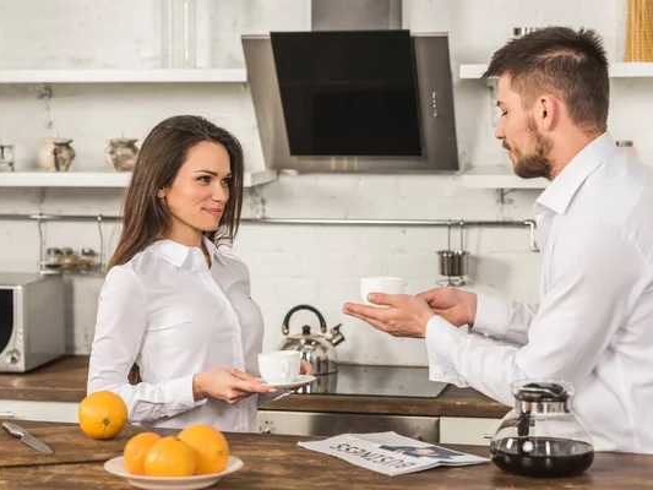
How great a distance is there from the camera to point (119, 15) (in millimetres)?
4432

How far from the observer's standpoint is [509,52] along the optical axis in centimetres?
244

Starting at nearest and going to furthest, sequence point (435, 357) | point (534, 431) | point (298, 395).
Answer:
point (534, 431), point (435, 357), point (298, 395)

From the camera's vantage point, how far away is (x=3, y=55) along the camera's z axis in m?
4.52

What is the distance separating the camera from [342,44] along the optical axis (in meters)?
3.97

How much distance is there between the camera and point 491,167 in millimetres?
4228

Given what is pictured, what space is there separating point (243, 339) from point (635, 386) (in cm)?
102

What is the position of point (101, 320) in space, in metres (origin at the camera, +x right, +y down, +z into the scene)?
(-0.53, 0.18, 2.65)

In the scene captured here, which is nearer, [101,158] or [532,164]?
[532,164]

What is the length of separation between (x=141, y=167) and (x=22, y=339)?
146 centimetres

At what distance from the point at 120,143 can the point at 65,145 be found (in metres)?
0.25

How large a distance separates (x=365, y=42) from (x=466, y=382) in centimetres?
187

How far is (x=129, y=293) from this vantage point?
106 inches

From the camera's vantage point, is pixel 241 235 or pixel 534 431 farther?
pixel 241 235

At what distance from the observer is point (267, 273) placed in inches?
173

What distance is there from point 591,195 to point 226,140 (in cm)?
108

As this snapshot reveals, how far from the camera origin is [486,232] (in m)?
4.26

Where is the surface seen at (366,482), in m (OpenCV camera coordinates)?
(0.07, 0.42, 2.02)

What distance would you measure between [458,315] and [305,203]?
1.72 meters

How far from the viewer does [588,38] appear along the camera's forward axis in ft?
7.93

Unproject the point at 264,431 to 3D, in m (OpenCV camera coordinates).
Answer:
(-0.21, 0.62, 3.75)

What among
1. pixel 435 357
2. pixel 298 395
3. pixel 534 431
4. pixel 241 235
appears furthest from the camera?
pixel 241 235
